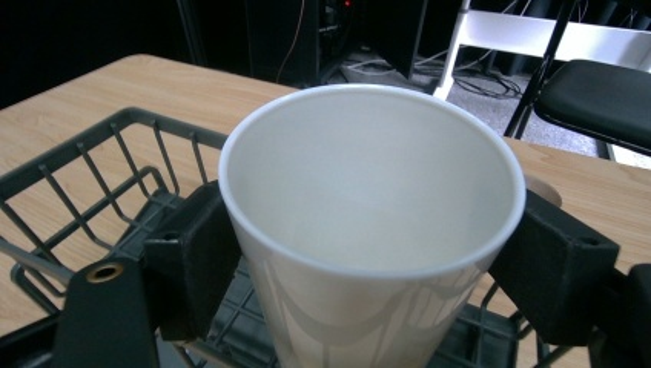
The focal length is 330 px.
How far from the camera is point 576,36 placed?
1.339 meters

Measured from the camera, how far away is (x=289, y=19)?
1257mm

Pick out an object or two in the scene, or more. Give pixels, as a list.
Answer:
- white paper cup (369, 230)
- dark wire basket (94, 175)

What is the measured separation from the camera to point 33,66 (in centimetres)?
92.0

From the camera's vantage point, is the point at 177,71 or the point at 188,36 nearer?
the point at 177,71

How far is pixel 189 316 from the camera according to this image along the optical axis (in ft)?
0.230

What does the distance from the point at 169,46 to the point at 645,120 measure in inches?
58.35

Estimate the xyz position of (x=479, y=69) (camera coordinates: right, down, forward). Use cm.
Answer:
(90.5, -67.1, 192.7)

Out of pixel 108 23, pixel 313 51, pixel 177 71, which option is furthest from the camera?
pixel 313 51

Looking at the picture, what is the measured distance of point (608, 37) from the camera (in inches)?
51.21

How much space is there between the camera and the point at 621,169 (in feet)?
1.060

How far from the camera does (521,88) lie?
1.803 metres

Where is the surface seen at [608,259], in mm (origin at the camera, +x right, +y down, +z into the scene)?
(56, 15, 64)

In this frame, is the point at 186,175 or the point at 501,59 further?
the point at 501,59

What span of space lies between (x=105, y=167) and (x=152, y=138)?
0.054 meters

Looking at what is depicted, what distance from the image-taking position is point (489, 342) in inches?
6.23

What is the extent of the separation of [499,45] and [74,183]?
5.476 ft

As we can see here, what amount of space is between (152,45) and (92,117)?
1049 millimetres
